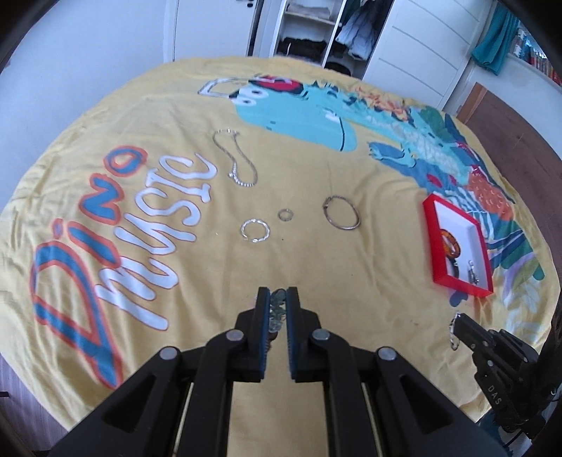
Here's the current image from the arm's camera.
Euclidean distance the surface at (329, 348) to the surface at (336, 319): 0.200 meters
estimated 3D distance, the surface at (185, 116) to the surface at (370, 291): 0.509 meters
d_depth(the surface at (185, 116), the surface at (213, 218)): 0.117 meters
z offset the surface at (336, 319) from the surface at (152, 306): 0.045 meters
